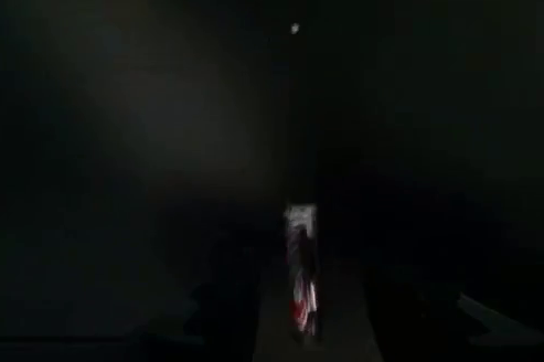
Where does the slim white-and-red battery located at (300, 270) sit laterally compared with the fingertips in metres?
Left by 0.002 meters.
